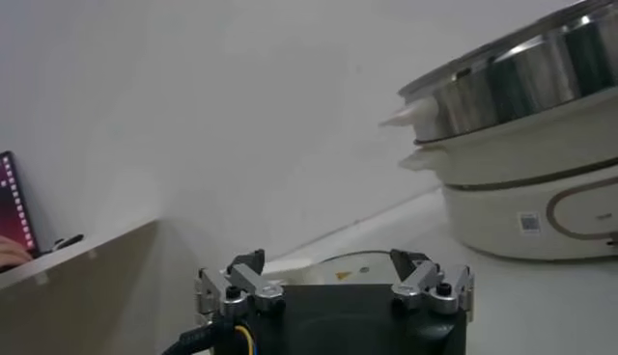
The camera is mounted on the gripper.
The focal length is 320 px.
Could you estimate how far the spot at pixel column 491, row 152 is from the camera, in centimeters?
Roughly 30.2 centimeters from the viewpoint.
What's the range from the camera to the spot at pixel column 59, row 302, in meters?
Roughly 0.714 meters.
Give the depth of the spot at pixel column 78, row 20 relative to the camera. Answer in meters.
Approximately 0.670 meters.
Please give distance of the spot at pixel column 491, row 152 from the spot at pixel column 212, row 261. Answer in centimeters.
roughly 62.6 centimeters
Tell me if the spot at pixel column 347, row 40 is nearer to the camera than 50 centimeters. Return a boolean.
false
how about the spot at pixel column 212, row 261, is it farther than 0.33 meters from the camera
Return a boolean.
true
